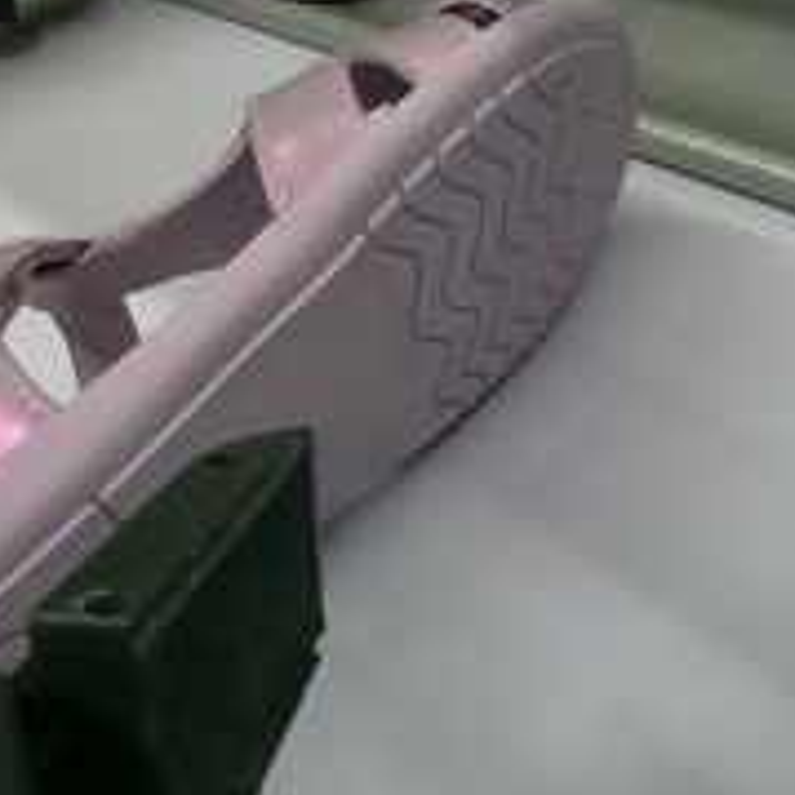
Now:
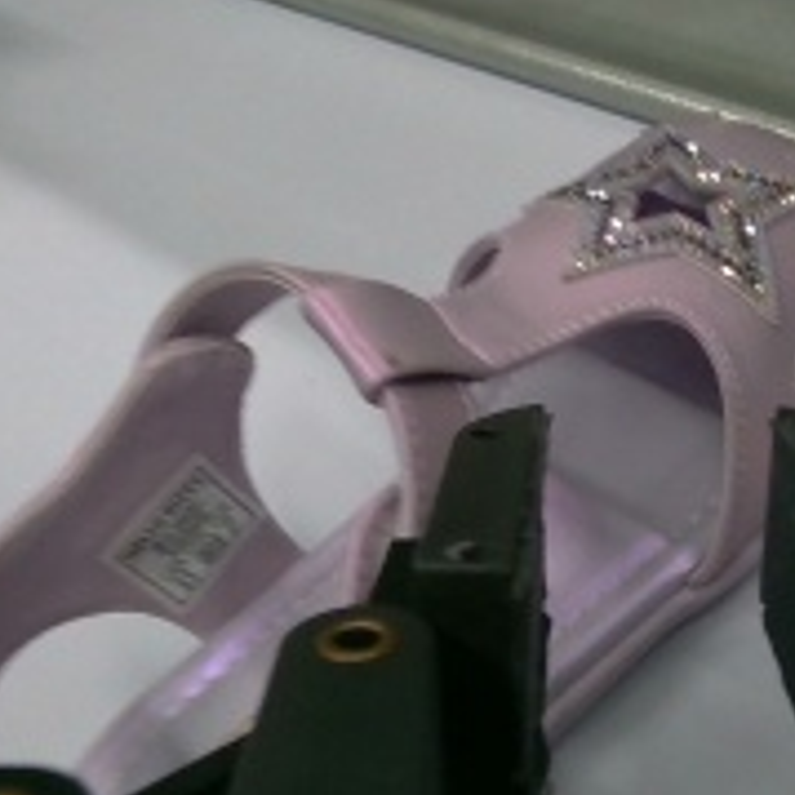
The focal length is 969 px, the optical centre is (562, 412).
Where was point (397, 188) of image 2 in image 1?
hidden
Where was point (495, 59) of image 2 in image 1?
hidden
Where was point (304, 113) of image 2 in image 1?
hidden
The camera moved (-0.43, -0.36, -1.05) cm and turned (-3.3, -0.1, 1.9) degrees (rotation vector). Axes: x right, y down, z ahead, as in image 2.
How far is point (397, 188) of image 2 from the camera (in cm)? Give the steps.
Match in image 1: hidden, so can't triangulate
Depth by eye ≈ 24.5 cm
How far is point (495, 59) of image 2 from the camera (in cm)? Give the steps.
Match in image 1: hidden, so can't triangulate
Depth by eye ≈ 26.7 cm
